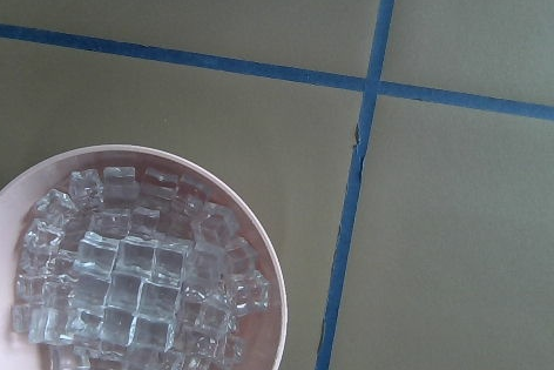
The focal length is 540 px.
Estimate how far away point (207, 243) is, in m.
0.366
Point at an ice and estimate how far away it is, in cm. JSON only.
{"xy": [68, 362], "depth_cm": 38.1}
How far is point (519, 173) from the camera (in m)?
0.403
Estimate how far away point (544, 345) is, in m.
0.412
